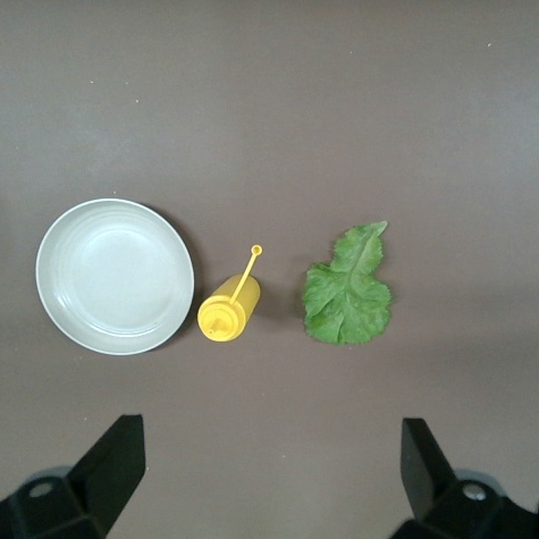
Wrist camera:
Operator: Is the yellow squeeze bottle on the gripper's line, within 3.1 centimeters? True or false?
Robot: false
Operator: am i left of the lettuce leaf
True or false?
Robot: true
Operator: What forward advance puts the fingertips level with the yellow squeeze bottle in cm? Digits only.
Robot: 25.5
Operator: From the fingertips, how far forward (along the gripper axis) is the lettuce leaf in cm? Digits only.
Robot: 39.2
